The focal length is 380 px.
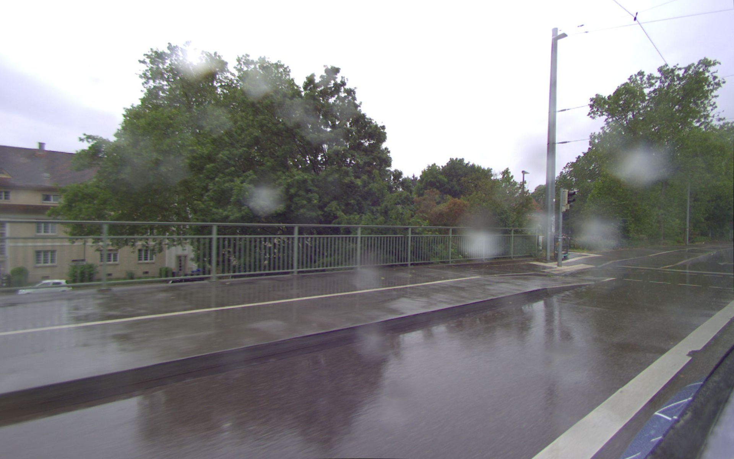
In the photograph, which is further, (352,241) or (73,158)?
(73,158)

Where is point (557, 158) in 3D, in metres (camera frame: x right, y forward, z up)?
(10.35, 20.12, 3.39)

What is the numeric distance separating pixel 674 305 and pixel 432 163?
46.9 m

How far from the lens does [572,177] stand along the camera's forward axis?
235 ft

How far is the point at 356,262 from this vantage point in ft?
44.3

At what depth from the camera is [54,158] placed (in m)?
45.2

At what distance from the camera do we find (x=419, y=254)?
13.5 meters

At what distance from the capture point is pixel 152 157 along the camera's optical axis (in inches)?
906

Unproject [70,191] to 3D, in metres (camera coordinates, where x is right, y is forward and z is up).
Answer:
(-19.89, 25.91, 2.24)

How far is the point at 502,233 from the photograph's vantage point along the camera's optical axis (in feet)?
52.2

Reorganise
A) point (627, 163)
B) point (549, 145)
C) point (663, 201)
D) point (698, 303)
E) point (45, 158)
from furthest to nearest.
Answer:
point (45, 158), point (663, 201), point (627, 163), point (549, 145), point (698, 303)

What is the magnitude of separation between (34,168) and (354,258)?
4805 cm

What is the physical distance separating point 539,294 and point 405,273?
11.2ft

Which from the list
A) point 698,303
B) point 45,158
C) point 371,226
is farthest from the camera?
point 45,158

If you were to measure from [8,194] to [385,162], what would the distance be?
43725mm

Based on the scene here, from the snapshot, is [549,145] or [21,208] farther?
[21,208]

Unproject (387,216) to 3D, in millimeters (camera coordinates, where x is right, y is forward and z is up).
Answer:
(937, 13848, 305)

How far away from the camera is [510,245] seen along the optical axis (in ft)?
55.7

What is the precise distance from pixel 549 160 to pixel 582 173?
57593 millimetres

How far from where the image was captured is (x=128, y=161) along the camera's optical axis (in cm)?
2905

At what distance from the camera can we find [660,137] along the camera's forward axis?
1005 inches

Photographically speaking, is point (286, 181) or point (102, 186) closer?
point (286, 181)

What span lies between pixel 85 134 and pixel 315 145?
16.3 meters
